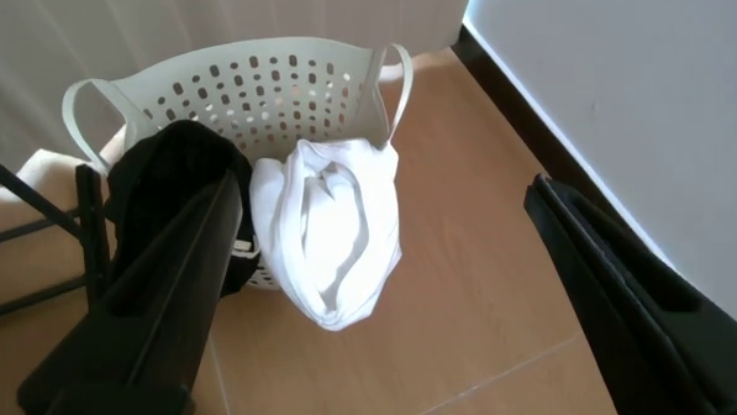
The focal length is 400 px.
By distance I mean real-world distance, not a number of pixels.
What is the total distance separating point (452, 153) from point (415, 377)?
0.52m

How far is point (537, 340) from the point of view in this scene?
785mm

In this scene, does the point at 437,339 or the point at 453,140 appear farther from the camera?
the point at 453,140

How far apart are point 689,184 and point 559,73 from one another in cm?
32.9

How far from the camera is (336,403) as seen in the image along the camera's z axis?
0.69m

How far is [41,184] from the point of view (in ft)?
2.84

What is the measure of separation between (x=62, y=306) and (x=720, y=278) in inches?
47.58

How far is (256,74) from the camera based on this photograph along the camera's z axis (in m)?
0.71

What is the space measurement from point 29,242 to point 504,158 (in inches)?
42.26

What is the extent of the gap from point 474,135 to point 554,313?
0.46 meters

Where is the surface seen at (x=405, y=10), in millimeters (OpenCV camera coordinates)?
(87, -465, 946)

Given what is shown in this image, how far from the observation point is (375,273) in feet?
1.61

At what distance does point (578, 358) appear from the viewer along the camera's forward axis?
0.78 metres

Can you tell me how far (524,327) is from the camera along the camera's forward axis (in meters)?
0.79

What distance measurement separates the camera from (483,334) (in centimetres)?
78.0

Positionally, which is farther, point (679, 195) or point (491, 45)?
point (491, 45)

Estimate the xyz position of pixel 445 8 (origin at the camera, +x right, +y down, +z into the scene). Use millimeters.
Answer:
(190, -496, 999)

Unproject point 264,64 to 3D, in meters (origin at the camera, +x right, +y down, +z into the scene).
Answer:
(-0.182, -0.251, 0.698)

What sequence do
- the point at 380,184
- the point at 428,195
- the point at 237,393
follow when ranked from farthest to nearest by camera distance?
the point at 428,195
the point at 237,393
the point at 380,184

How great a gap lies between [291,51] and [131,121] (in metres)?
0.28

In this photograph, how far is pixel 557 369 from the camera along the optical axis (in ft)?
2.49

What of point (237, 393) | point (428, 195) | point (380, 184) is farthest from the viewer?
point (428, 195)

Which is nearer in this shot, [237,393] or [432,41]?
[237,393]
